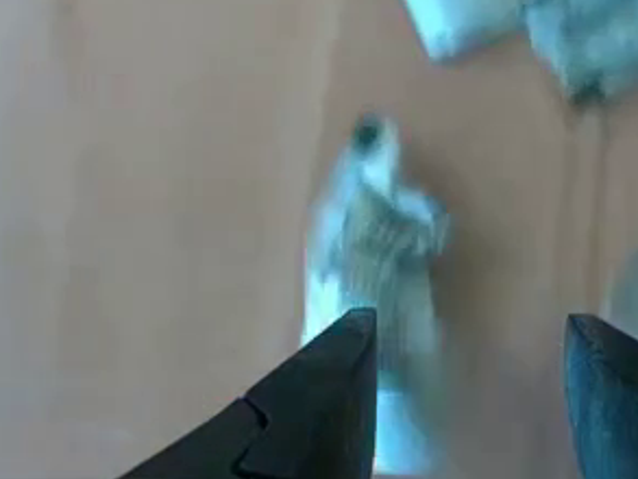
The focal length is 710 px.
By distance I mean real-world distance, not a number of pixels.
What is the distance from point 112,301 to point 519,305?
0.077m

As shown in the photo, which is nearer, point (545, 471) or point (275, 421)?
point (275, 421)

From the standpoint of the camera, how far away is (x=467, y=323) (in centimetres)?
12.8

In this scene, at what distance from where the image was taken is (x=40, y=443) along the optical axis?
0.458 ft

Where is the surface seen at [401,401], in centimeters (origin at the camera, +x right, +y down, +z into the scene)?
(1.5, 2.8, 12.2)

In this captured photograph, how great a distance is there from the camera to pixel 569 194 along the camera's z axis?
5.02 inches

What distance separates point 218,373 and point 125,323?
20 millimetres

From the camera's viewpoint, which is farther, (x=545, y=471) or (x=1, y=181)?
(x=1, y=181)

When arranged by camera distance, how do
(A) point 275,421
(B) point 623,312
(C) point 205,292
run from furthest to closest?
1. (C) point 205,292
2. (B) point 623,312
3. (A) point 275,421

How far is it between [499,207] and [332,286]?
1.37 inches

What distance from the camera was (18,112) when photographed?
0.148 meters

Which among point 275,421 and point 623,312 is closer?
point 275,421

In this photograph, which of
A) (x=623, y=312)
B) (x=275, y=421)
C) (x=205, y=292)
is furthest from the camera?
(x=205, y=292)

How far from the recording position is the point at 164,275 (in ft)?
0.456

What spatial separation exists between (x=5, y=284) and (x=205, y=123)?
4.9 cm

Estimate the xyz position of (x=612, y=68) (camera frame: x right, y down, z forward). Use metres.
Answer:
(0.055, -0.032, 0.125)

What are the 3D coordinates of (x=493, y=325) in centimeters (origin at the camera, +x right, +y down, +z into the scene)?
(3.2, 1.6, 12.7)

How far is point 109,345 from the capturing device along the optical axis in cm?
13.9

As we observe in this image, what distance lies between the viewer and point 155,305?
0.455ft

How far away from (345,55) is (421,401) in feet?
0.221

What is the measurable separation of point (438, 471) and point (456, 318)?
0.091 feet

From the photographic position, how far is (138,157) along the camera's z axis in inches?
5.61

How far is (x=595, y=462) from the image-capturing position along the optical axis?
9.0 centimetres
